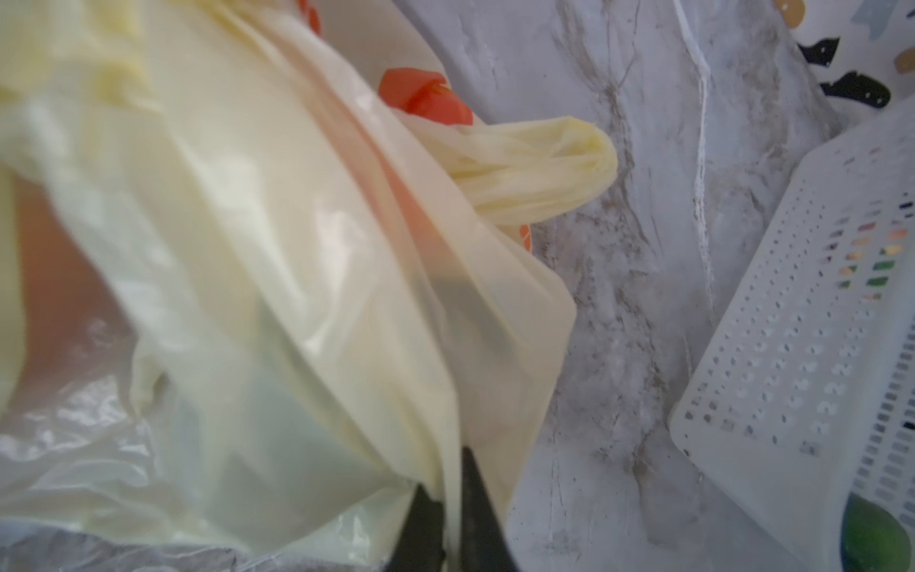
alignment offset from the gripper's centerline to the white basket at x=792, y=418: right: 17.5 cm, then down: 4.2 cm
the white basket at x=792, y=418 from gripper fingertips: 18.7 cm
